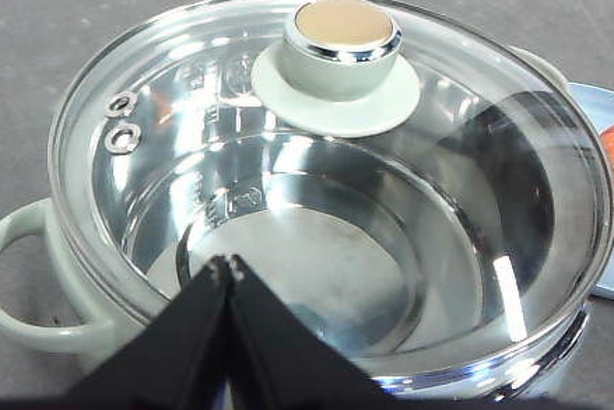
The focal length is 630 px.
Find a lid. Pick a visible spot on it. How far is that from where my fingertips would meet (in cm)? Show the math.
Where the fingertips would meet: at (225, 276), depth ≈ 13.3 cm
Lid: at (431, 241), depth ≈ 34.8 cm
Forward = object depth - fingertip depth = 34.8 - 13.3 = 21.5 cm
Right of the fingertips ≈ 11.2 cm
Down from the fingertips ≈ 2.4 cm
Straight-line distance = √(forward² + right² + down²) = √(21.5² + 11.2² + 2.4²) = 24.4 cm
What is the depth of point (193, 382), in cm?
8.8
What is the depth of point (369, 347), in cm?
32.7
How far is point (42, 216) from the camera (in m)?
0.267
